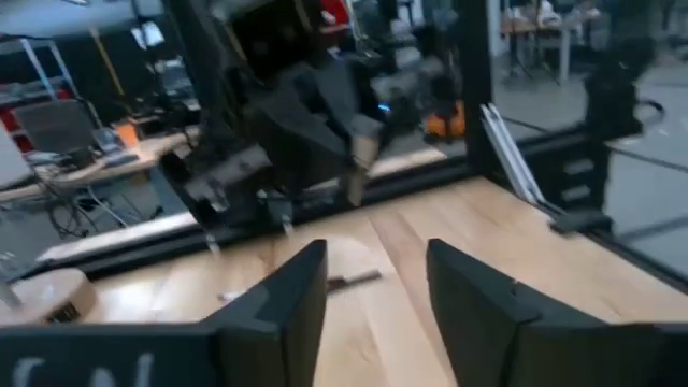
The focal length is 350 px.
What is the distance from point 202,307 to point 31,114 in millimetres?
3079

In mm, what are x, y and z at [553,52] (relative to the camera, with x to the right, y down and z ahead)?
(2256, -1582, 3773)

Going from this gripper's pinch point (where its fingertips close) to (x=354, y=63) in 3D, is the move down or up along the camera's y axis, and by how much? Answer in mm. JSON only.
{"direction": "up", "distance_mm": 98}

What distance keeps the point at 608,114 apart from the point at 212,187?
0.608 meters

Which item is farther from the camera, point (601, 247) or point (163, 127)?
point (163, 127)

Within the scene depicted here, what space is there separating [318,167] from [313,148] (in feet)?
0.045

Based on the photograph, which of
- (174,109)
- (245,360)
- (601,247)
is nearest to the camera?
(245,360)

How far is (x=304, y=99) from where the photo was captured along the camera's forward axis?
197 millimetres

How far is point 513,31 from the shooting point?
12.667 feet

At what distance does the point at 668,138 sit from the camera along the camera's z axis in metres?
2.369

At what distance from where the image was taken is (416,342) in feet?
0.914

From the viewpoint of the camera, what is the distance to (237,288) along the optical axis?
0.398 meters

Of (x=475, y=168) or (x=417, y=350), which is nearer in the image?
(x=417, y=350)

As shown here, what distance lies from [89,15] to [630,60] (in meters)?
4.242

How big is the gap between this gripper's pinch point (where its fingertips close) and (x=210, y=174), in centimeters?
14.0

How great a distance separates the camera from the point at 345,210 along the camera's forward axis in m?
0.518

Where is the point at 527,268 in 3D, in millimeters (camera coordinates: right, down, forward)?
(172, 68, 331)

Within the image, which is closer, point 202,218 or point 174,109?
point 202,218

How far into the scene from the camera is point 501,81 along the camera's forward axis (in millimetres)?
4320

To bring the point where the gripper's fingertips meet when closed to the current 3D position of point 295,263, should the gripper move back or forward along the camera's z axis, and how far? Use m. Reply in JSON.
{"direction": "back", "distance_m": 0.023}

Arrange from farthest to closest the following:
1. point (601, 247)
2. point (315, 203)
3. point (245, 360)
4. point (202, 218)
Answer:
point (315, 203)
point (601, 247)
point (202, 218)
point (245, 360)

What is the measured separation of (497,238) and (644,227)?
169.3 centimetres

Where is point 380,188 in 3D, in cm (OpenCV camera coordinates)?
(5.0, -1.2, 52.8)

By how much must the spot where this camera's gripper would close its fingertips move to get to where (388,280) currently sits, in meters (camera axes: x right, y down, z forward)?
(0.033, 0.066, 0.248)

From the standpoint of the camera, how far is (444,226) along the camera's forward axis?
1.407 feet

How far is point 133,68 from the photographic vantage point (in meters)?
3.412

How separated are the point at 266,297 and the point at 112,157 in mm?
2002
